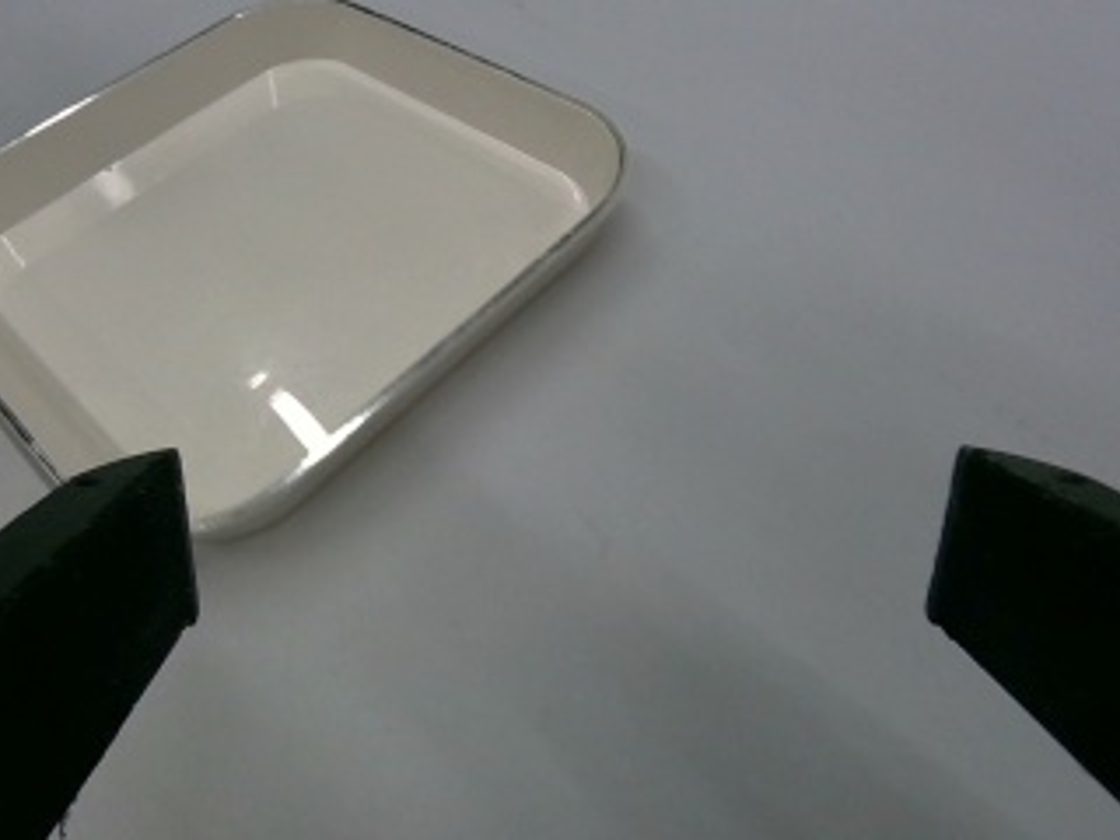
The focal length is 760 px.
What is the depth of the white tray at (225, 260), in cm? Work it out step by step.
Real size ≈ 15.1 cm
Edges: (14, 426), (474, 60)
Apparent size = √((474 - 14)² + (426 - 60)²) = 588 px
Depth = focal length · real size / apparent size = 760 · 15.1 / 588 = 19.5 cm
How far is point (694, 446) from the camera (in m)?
0.16
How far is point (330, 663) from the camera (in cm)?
13.9
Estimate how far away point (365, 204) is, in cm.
20.7
